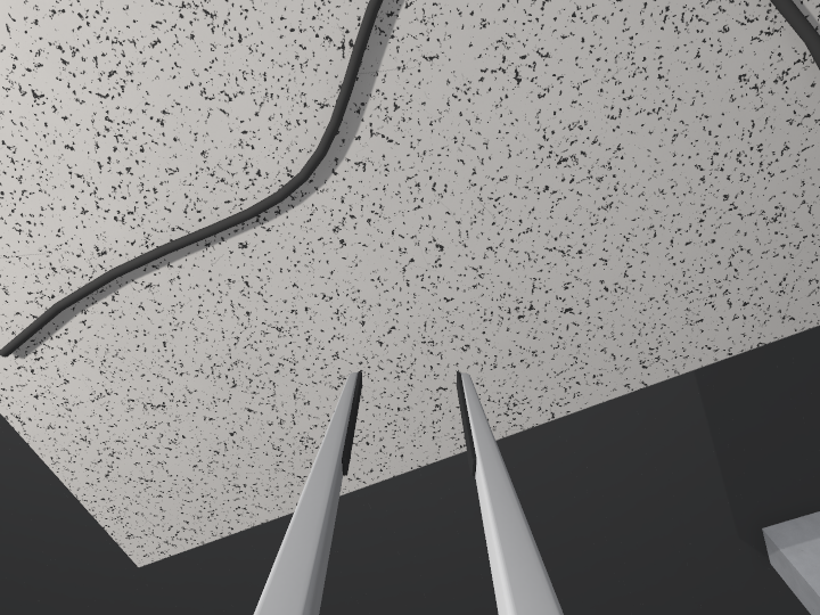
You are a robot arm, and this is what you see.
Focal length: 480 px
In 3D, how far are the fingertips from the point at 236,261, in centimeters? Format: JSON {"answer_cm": 14}
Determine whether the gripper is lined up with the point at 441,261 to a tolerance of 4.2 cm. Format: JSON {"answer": true}
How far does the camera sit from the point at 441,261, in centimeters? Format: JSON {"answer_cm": 25}
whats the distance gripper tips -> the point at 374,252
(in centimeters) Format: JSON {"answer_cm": 11}
